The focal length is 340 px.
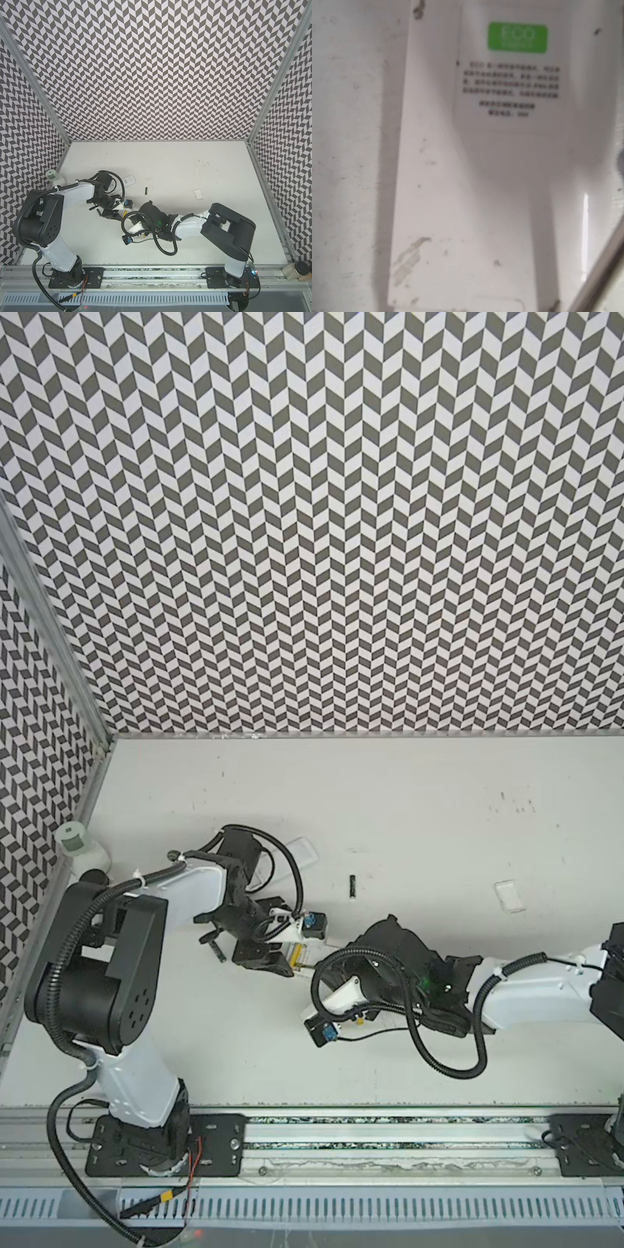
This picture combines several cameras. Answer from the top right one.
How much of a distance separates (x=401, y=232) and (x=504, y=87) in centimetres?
4.4

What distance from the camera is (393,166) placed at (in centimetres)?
10.3

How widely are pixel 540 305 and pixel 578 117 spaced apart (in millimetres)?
46

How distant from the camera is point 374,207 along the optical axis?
101 mm

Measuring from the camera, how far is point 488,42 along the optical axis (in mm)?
94

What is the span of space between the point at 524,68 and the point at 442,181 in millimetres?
35

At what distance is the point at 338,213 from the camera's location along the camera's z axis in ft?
0.330

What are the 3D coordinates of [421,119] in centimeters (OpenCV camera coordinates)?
(-1.2, -0.8, 9.2)

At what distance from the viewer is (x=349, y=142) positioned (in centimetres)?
10.4

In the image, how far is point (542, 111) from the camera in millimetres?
91

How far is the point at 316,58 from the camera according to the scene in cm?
10.9

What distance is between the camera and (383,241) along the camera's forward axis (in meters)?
0.099

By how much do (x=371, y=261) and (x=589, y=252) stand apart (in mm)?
61

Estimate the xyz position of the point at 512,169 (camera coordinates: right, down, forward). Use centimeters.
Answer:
(1.2, 0.4, 8.9)

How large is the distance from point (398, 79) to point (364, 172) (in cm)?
2.8

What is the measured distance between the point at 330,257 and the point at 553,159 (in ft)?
0.224

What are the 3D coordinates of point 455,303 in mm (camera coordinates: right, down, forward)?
(-3, 35, 84)

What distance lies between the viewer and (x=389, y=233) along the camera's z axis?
0.100m
